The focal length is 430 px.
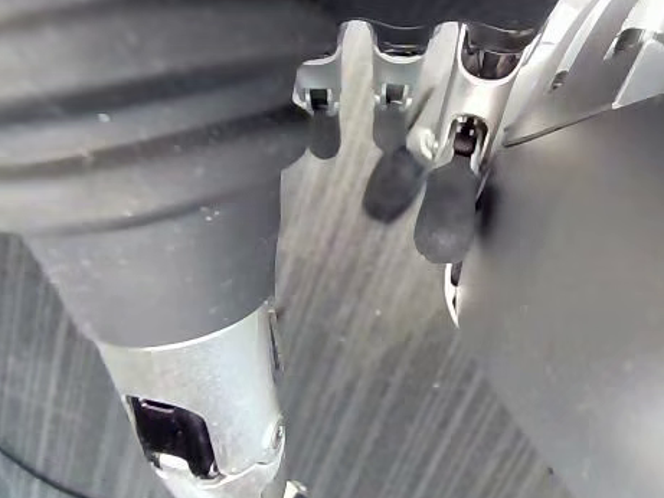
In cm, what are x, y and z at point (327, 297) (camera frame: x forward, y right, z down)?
(67.3, -0.6, 7.4)

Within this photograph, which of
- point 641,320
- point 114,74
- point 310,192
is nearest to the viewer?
point 114,74

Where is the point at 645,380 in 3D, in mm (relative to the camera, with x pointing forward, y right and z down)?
(68, 50, 21)

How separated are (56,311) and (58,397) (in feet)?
0.548

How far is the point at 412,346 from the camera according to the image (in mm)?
680

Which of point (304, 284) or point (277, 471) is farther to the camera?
point (304, 284)

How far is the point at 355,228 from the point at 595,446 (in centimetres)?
56.7

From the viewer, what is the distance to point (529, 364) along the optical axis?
9.7cm

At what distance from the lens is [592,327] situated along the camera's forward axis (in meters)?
0.081

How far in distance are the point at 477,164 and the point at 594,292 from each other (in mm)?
52

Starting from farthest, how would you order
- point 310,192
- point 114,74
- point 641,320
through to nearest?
point 310,192, point 641,320, point 114,74

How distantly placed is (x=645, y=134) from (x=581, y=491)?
0.066 metres

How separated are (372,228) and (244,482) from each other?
1.886 feet

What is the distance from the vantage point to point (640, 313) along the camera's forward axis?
7.2 cm

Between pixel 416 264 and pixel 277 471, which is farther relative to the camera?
pixel 416 264

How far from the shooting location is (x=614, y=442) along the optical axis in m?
0.071

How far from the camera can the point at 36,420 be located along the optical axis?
31.84 inches

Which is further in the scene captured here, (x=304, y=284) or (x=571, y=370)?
(x=304, y=284)

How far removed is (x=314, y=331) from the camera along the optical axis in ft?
2.270

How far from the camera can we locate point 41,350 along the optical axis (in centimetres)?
76.6

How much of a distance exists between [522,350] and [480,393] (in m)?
0.654

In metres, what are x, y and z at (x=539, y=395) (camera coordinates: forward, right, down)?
(0.093, 0.045, 0.031)

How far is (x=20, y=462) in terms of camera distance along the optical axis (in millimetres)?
840
